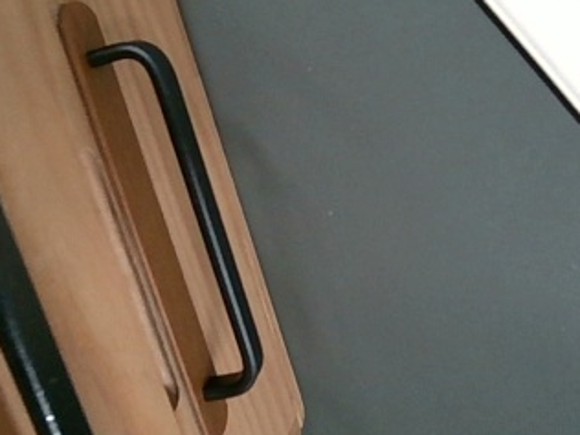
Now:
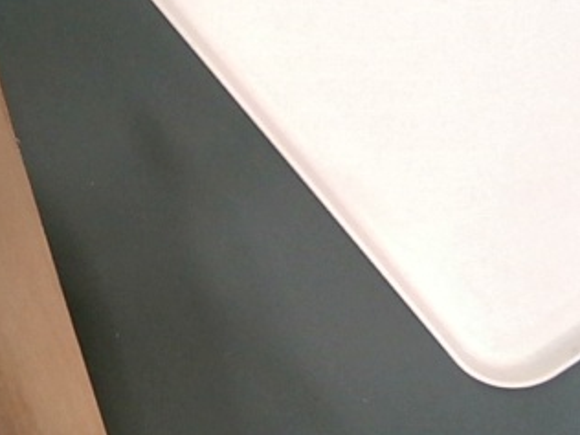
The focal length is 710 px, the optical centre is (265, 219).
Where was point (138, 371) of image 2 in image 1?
[352, 246]
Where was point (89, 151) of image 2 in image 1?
[308, 36]
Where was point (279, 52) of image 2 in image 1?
out of view
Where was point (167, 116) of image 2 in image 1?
out of view
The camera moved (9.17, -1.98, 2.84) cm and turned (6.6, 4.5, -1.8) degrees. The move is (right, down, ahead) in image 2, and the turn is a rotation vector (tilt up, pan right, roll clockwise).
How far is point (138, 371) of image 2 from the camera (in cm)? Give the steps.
In image 1: (352, 246)
Lens distortion: small
Without the rotation = (352, 246) rotated by (-6.6, -4.5, 1.8) degrees = (294, 330)
Disparity in x = 294 - 138 = 156 px
Pixels from centre = 294 - 265 = 29 px
Depth = (focal length * move right - pixels from centre * move ahead) / disparity = (710 * 9.17 - 29 * 2.84) / 156 = (6510.7 - 82.36) / 156 = 6428.34 / 156 = 41.2 cm
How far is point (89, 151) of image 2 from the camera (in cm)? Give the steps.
In image 1: (308, 36)
Lens distortion: small
Without the rotation = (308, 36) rotated by (-6.6, -4.5, 1.8) degrees = (256, 122)
Disparity in x = 256 - 89 = 167 px
Pixels from centre = 256 - 265 = -9 px
Depth = (focal length * move right - pixels from centre * move ahead) / disparity = (710 * 9.17 - (-9) * 2.84) / 167 = (6510.7 - (-25.56)) / 167 = 6536.26 / 167 = 39.1 cm
